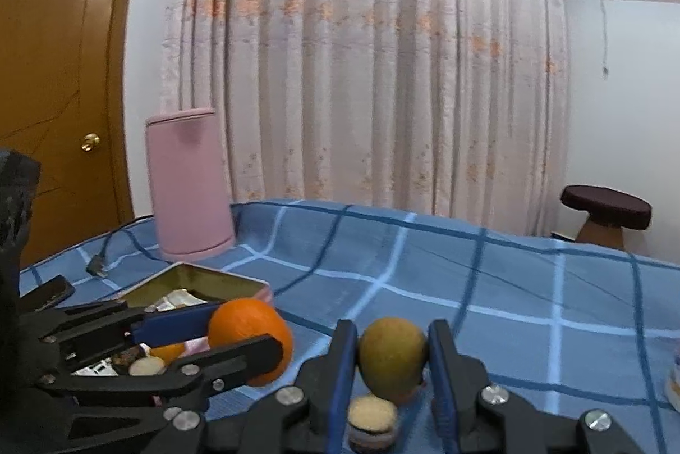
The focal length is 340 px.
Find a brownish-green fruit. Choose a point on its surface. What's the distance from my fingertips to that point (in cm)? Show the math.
Where the fingertips would meet: pixel (391, 339), depth ≈ 12.9 cm
Brownish-green fruit: pixel (391, 345), depth ≈ 10.6 cm
Ahead = object depth - fingertip depth = 10.6 - 12.9 = -2.3 cm
Right of the fingertips ≈ 0.0 cm
Down from the fingertips ≈ -0.5 cm
Distance = sqrt(ahead^2 + right^2 + down^2) = sqrt((-2.3)^2 + 0.0^2 + (-0.5)^2) = 2.4 cm
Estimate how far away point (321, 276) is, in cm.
43.6
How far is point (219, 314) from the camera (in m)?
0.152
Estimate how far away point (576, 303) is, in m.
0.346
